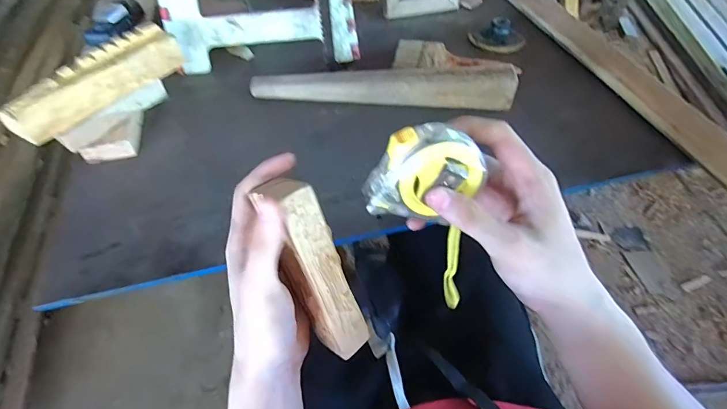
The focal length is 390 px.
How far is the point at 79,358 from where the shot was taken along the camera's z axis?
0.996 m

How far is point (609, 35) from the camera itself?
6.338 ft

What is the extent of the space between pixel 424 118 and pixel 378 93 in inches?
2.93

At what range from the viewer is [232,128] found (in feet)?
1.713

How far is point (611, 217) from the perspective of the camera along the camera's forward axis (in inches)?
53.84

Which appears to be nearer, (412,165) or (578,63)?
(412,165)

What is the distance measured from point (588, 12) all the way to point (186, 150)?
2.173 meters

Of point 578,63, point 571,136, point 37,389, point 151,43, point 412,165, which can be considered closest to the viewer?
point 412,165

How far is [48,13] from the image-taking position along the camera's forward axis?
5.238ft

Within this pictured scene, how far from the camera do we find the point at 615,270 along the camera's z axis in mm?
1224

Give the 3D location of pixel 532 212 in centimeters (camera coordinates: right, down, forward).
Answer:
(11.0, 0.5, 25.6)

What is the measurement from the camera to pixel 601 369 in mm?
278

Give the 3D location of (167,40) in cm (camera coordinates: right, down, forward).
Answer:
(-26.0, -21.7, 50.5)

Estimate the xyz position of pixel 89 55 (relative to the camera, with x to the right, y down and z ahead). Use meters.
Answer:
(-0.329, -0.179, 0.457)

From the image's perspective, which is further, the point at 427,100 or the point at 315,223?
the point at 427,100

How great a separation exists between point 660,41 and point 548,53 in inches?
70.76

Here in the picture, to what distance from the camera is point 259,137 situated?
513mm

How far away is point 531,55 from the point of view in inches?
25.14

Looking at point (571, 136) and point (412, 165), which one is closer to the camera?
point (412, 165)

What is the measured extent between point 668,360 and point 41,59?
7.506 feet

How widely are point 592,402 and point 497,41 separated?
1.786 feet

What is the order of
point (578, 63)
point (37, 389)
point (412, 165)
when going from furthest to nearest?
point (37, 389)
point (578, 63)
point (412, 165)

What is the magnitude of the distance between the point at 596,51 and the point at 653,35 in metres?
1.839
